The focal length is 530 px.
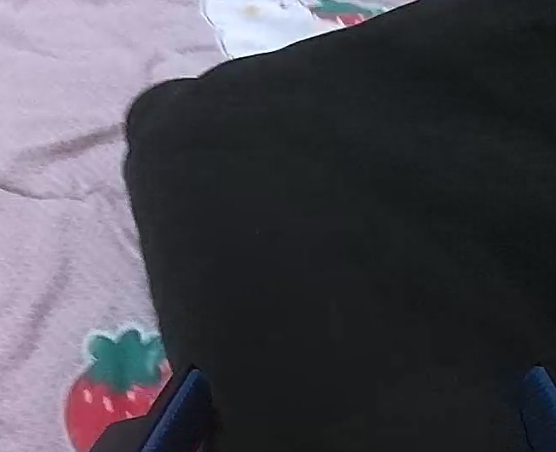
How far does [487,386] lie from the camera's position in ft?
0.37

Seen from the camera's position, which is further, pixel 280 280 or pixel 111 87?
pixel 111 87

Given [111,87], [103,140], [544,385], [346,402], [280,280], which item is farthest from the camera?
[111,87]

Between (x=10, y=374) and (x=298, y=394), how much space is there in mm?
123

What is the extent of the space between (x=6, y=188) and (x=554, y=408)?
0.25 meters

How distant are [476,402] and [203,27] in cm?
30.6

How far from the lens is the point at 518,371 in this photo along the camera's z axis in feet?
0.37

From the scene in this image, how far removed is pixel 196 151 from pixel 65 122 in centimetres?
11.6

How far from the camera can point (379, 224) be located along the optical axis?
149mm

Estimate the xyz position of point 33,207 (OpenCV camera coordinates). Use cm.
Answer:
(-11.8, -0.9, 23.2)

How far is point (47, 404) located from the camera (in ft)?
0.56

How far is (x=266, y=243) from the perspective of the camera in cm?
15.5

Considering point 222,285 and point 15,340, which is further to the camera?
point 15,340

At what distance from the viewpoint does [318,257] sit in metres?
0.15

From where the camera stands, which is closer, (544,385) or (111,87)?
(544,385)

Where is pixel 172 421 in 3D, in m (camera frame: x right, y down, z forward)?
(-0.022, 0.038, 0.097)

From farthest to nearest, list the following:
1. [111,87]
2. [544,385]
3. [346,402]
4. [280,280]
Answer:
[111,87] → [280,280] → [346,402] → [544,385]

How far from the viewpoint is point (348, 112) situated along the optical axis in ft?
0.59

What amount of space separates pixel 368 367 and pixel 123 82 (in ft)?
0.78

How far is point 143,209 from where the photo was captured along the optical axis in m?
0.20

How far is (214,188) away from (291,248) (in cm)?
4.3

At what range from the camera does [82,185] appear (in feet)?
0.79

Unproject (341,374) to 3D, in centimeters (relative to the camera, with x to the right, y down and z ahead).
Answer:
(1.5, 3.6, 12.3)
